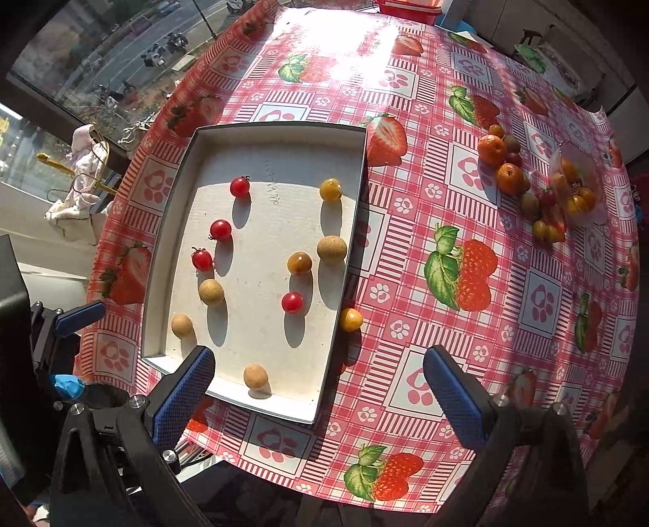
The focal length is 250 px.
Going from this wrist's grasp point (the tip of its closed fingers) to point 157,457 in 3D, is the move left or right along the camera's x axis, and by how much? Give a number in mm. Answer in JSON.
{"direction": "left", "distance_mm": 45}

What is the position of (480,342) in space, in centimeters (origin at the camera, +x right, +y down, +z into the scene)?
(16.5, 6.7, 21.1)

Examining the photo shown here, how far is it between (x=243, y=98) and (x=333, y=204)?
22.1 centimetres

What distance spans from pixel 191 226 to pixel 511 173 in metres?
0.367

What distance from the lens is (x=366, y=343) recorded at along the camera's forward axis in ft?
0.744

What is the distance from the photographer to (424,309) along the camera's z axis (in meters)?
0.222

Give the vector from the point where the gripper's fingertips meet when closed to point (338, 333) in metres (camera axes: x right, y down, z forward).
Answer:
(0.017, 0.016, 0.101)

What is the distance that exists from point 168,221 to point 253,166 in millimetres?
117

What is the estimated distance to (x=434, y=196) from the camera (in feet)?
0.760

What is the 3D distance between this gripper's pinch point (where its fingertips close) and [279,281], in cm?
12.0

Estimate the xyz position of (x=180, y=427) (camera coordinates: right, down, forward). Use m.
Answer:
(-0.052, 0.056, 0.070)

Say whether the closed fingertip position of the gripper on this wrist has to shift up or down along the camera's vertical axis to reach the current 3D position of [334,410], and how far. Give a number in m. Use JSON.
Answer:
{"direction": "down", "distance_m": 0.096}

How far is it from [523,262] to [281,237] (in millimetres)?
269

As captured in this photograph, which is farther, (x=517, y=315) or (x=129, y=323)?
(x=129, y=323)

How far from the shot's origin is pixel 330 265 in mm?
234

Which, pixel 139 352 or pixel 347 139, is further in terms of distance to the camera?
pixel 139 352

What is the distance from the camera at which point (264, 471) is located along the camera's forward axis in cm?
21.7

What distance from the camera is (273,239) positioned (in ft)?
0.795

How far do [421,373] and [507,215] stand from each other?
0.657 ft

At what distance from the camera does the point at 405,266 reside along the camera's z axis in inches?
9.02

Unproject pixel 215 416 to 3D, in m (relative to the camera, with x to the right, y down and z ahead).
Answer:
(-0.118, 0.160, 0.236)

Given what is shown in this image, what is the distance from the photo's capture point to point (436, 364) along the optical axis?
93mm

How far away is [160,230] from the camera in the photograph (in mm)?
232

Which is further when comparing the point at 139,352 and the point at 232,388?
the point at 139,352

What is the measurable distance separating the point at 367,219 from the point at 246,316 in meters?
0.153
